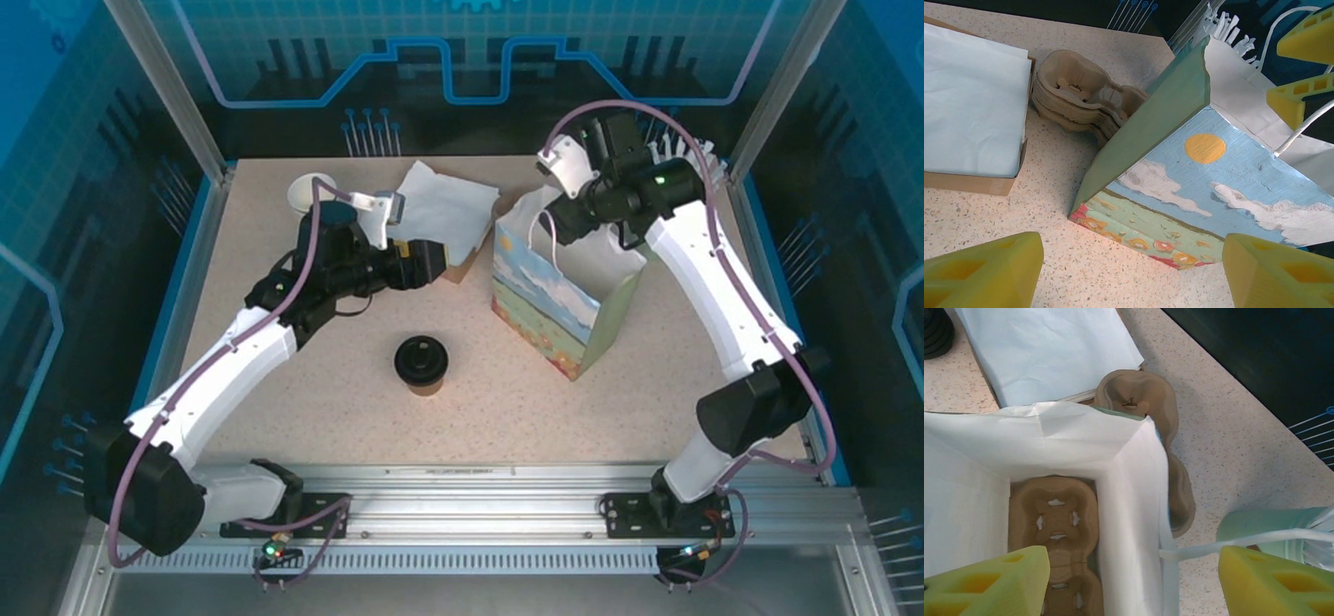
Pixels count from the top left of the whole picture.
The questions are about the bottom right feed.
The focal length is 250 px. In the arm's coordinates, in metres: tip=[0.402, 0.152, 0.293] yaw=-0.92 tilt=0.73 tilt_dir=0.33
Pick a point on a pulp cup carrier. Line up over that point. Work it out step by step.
Pulp cup carrier: pixel (1055, 523)
Where the gripper would land: (1082, 532)
Gap right in the image ≈ -0.034 m
Gap up in the image ≈ 0.012 m
Image right, in the arm's axes = (cos(yaw), sin(yaw)) = (cos(-0.92), sin(-0.92)) = (0.606, -0.796)
Image up, in the arm's axes = (-sin(yaw), cos(yaw)) = (0.796, 0.606)
Move = gap right × image right + gap up × image up = -0.034 × (0.606, -0.796) + 0.012 × (0.796, 0.606) = (-0.011, 0.034) m
Target = tip + move = (0.402, 0.152) + (-0.011, 0.034) = (0.391, 0.186) m
Length of the move = √((-0.011)² + 0.034²) = 0.036 m
Lined up to begin with (within 0.02 m)? 0.036 ≥ 0.02, so no
